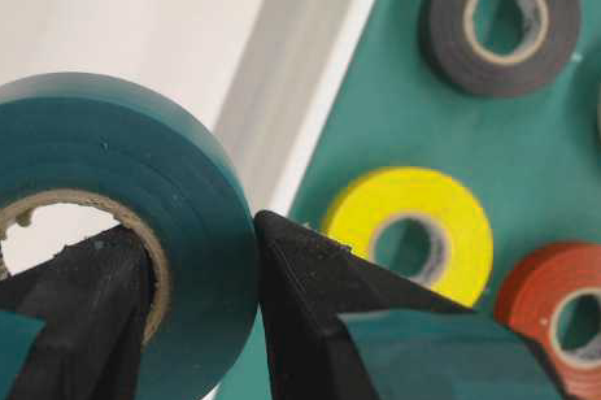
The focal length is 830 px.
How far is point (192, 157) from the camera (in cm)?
14.2
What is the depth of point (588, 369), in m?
0.38
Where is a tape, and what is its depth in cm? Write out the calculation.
Position in the image: (388, 195)
Endpoints: (346, 189), (492, 257)
Span in pixels = sqrt((492 - 346)^2 + (257 - 189)^2) = 161 px
Actual span ≈ 7.4 cm
Depth = focal length * actual span / span in pixels = 830 * 7.4 / 161 = 38.1 cm
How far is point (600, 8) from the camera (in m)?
0.39
